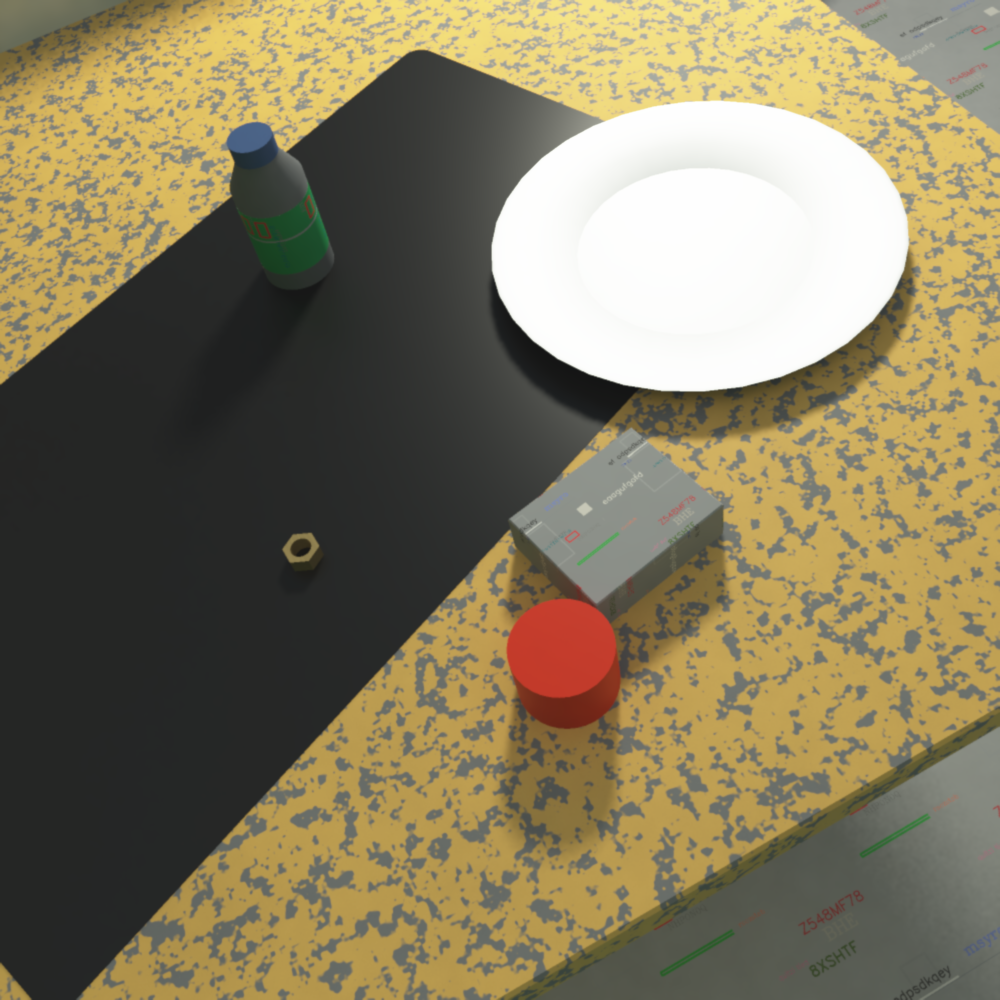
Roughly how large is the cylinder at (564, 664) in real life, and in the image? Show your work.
Actual span ≈ 6.5 cm
Edges: (549, 601), (580, 726)
Span in pixels = √((580 − 549)² + (726 − 601)²) = 129 px
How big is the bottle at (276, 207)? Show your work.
Actual span ≈ 11.6 cm
Edges: (245, 124), (306, 286)
Span in pixels = √((306 − 245)² + (286 − 124)²) = 173 px
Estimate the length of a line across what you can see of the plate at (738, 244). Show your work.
Actual span ≈ 26.8 cm
Edges: (492, 253), (908, 239)
Span in pixels = √((908 − 492)² + (253 − 239)²) = 416 px
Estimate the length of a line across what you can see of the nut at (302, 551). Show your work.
Actual span ≈ 2.4 cm
Edges: (293, 535), (313, 569)
Span in pixels = √((313 − 293)² + (569 − 535)²) = 39 px
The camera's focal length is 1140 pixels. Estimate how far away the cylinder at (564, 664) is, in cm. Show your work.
Distance = focal length × actual span ÷ span in pixels = 1140 × 6.5 ÷ 129 = 57.4 cm
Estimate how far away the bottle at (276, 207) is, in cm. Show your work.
Distance = focal length × actual span ÷ span in pixels = 1140 × 11.6 ÷ 173 = 76.4 cm
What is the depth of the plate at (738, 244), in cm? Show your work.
Distance = focal length × actual span ÷ span in pixels = 1140 × 26.8 ÷ 416 = 73.4 cm
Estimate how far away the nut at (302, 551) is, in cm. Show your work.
Distance = focal length × actual span ÷ span in pixels = 1140 × 2.4 ÷ 39 = 70.2 cm
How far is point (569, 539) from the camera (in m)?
0.619
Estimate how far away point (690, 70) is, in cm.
87.6
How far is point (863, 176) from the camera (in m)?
0.762
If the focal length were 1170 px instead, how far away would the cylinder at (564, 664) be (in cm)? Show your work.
Distance = focal length × actual span ÷ span in pixels = 1170 × 6.5 ÷ 129 = 59.0 cm
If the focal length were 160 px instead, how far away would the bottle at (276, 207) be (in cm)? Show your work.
Distance = focal length × actual span ÷ span in pixels = 160 × 11.6 ÷ 173 = 10.7 cm
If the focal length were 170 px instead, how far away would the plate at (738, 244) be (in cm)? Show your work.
Distance = focal length × actual span ÷ span in pixels = 170 × 26.8 ÷ 416 = 11.0 cm
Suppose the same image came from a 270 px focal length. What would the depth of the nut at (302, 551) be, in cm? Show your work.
Distance = focal length × actual span ÷ span in pixels = 270 × 2.4 ÷ 39 = 16.6 cm
